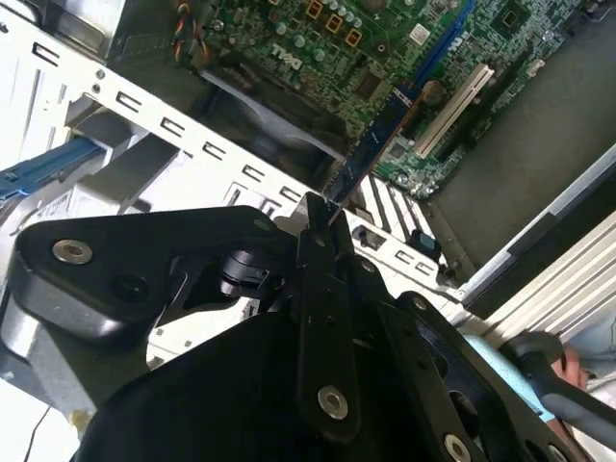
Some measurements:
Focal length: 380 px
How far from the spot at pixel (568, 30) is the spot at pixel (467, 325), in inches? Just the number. 12.9
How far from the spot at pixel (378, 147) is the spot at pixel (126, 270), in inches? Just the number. 3.7
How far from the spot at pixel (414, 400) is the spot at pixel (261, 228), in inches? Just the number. 2.4
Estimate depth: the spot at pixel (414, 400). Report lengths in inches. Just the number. 2.7
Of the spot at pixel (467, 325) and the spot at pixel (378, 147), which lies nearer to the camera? spot at pixel (378, 147)
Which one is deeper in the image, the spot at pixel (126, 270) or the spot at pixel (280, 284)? spot at pixel (280, 284)
